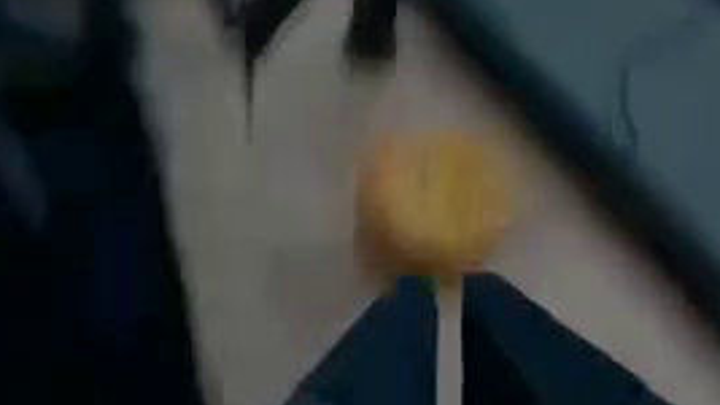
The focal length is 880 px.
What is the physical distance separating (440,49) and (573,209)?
0.11m

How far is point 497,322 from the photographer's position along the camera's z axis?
0.291 feet

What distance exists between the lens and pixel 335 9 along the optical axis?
45.9 cm

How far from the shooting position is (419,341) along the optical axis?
0.08m

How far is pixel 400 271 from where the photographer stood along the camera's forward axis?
14.74 inches

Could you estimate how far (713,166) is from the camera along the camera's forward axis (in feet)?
4.38

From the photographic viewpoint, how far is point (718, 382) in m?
0.37

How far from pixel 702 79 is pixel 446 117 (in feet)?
3.69

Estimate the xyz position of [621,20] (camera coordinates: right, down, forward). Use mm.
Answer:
(439, -306, 1459)

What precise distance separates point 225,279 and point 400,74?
0.14 m

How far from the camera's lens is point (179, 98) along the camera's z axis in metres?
0.42

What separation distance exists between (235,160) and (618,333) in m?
0.19

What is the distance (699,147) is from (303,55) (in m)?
1.06

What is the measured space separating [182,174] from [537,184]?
0.545 ft

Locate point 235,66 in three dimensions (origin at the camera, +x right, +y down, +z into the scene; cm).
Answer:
(-6.2, -6.8, 43.3)

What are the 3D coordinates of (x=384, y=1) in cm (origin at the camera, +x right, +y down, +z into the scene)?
(1.1, -9.5, 41.2)

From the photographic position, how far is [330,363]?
8.0cm

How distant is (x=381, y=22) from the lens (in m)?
0.42
